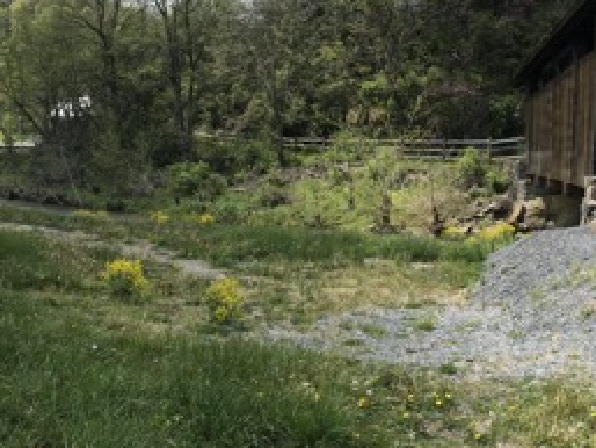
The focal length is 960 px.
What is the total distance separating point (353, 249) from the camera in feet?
62.0

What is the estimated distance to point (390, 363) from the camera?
10399 millimetres

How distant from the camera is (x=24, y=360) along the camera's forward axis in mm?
9173

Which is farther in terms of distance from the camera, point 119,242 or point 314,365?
point 119,242

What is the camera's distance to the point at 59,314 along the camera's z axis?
477 inches

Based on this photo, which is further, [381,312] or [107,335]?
[381,312]

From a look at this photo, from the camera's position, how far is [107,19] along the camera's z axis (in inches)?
2037

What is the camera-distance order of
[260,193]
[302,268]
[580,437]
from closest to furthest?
[580,437]
[302,268]
[260,193]

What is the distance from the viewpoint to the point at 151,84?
51.0 metres

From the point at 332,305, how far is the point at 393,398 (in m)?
5.02

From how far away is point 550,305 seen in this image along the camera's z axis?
1288 centimetres

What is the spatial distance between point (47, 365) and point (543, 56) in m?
19.6

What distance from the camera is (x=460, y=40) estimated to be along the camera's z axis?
144 feet

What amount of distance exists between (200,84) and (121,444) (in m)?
45.5

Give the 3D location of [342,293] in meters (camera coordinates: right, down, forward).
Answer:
(0.71, 1.07, 14.80)

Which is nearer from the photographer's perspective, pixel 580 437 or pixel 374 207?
pixel 580 437

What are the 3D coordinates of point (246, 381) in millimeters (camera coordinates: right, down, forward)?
(-427, 1435, 8907)

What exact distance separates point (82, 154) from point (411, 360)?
37.2m

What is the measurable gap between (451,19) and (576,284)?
105 feet

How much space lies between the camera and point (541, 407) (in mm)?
8330

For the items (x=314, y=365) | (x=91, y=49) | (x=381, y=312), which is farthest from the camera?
(x=91, y=49)

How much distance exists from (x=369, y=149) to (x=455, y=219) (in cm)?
1103

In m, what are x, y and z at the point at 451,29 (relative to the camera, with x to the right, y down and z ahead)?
(7.06, -8.87, 43.85)
